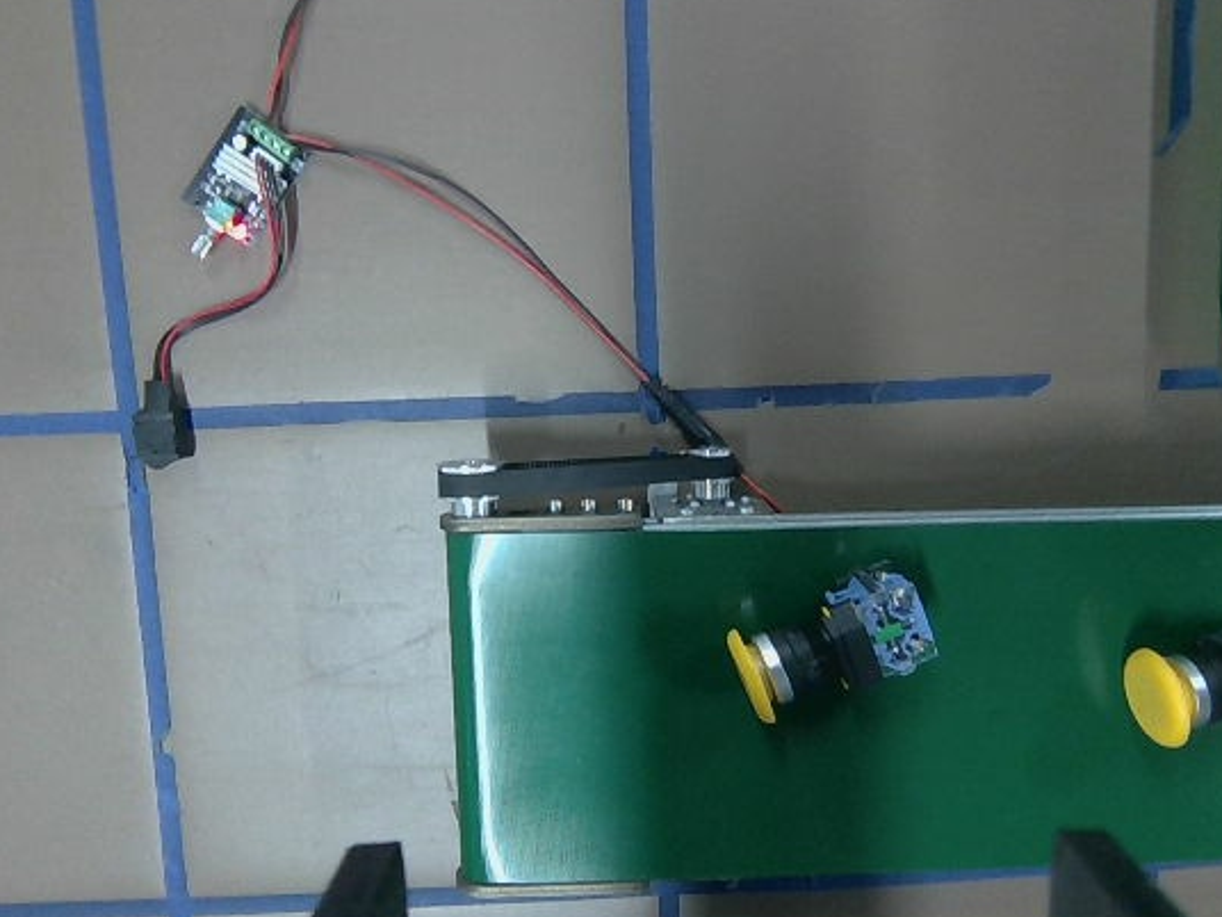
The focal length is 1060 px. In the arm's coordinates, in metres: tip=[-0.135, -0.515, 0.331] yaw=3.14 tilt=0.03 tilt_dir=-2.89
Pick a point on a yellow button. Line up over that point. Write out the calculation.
Yellow button: pixel (1161, 694)
Spot straight below the gripper: (652, 554)
Offset right in the picture ≈ 0.201 m
Offset up in the picture ≈ -0.059 m
Picture right, in the arm's axes = (cos(yaw), sin(yaw)) = (cos(3.14), sin(3.14)) = (-1.000, 0.002)
Picture up, in the arm's axes = (-sin(yaw), cos(yaw)) = (-0.002, -1.000)
Move = offset right · picture right + offset up · picture up = 0.201 · (-1.000, 0.002) + (-0.059) · (-0.002, -1.000) = (-0.201, 0.059) m
New position = tip + move = (-0.135, -0.515) + (-0.201, 0.059) = (-0.336, -0.456) m
Distance to move = √((-0.201)² + 0.059²) = 0.209 m
Lined up before the move (within 0.02 m)? 0.209 ≥ 0.02, so no
